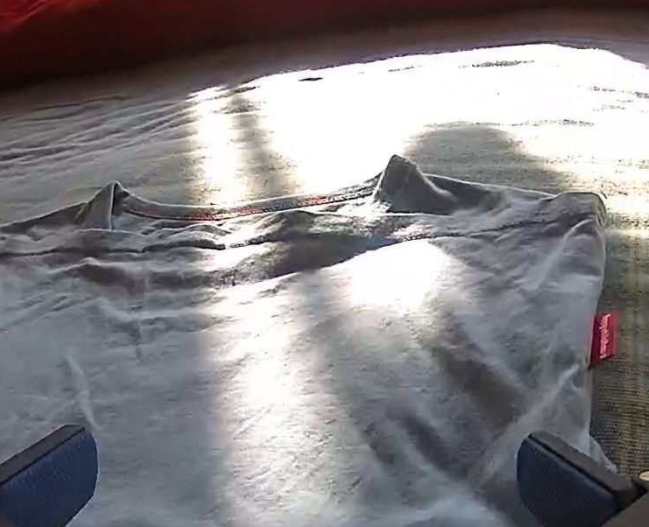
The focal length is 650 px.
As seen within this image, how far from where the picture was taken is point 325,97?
0.537 metres

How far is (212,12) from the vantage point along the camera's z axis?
0.816 metres

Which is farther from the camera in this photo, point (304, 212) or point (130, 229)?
point (130, 229)

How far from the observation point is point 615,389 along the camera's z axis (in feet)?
0.652

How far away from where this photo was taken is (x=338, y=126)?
1.516ft

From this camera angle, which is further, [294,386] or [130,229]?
[130,229]

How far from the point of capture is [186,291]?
0.296 meters

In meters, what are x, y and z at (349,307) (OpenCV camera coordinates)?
(0.010, 0.017, 0.256)

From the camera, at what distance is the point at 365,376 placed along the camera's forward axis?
0.218 metres

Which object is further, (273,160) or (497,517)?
(273,160)

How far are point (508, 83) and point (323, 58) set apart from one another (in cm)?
25.0

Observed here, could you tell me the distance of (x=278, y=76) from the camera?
2.124ft

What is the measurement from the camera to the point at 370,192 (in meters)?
0.340

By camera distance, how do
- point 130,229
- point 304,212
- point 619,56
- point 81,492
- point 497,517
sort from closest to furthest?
1. point 81,492
2. point 497,517
3. point 304,212
4. point 130,229
5. point 619,56

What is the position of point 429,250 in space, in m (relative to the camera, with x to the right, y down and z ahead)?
(0.045, -0.006, 0.278)

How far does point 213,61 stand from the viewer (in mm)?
783

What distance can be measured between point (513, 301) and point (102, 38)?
82.5cm

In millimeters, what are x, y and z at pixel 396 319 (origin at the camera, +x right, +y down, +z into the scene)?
(27, 21, 242)

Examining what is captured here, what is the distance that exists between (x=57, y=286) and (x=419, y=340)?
201 millimetres

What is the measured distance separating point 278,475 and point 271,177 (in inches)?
9.38

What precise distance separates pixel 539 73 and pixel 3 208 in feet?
1.454

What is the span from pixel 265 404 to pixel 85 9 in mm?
860

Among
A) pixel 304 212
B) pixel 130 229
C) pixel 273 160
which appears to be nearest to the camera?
pixel 304 212
